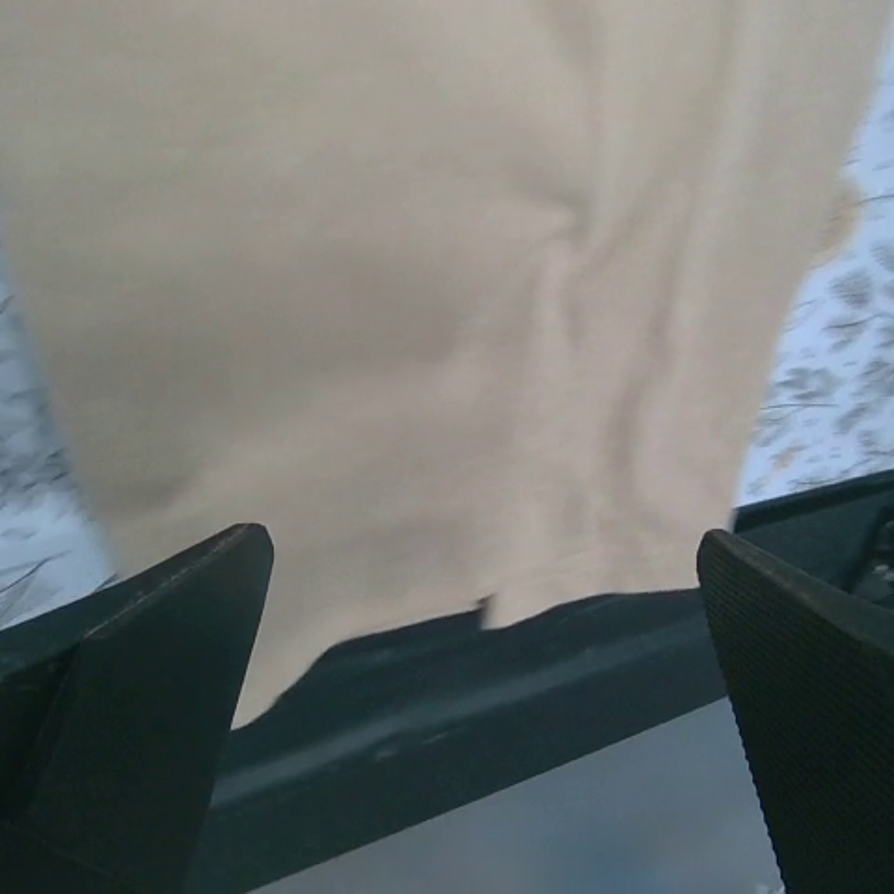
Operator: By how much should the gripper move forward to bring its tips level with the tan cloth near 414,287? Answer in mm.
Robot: 64 mm or so.
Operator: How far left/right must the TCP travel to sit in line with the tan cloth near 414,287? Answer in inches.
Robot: I'd say 0.6 in to the left.
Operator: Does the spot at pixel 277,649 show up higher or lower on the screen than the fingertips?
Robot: The spot at pixel 277,649 is lower in the camera image.
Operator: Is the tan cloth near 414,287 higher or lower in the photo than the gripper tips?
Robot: In the photo, the tan cloth near 414,287 appears higher than the gripper tips.
